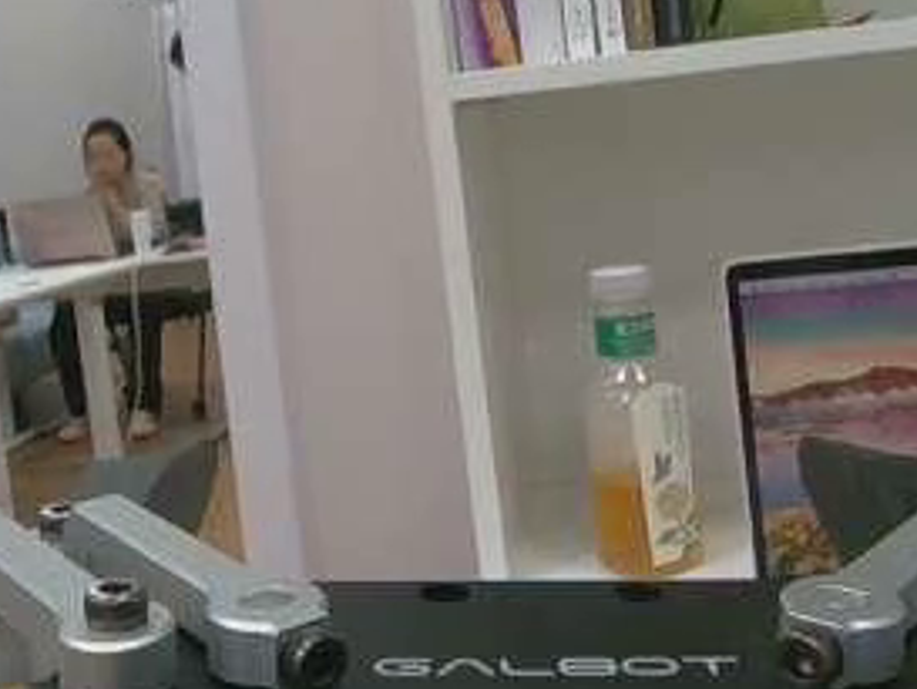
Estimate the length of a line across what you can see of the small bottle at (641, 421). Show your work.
Physical size: about 6.4 cm
Edges: (588, 426), (685, 417)
Size in pixels = sqrt((685 - 588)^2 + (426 - 417)^2) = 97 px
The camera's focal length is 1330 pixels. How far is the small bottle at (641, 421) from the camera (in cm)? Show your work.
Depth = focal length * physical size / size in pixels = 1330 * 6.4 / 97 = 87.8 cm
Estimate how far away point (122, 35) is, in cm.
697.8
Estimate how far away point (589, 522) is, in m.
1.00
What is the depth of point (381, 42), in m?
1.12
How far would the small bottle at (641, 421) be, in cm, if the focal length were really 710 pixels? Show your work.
Depth = focal length * physical size / size in pixels = 710 * 6.4 / 97 = 46.8 cm
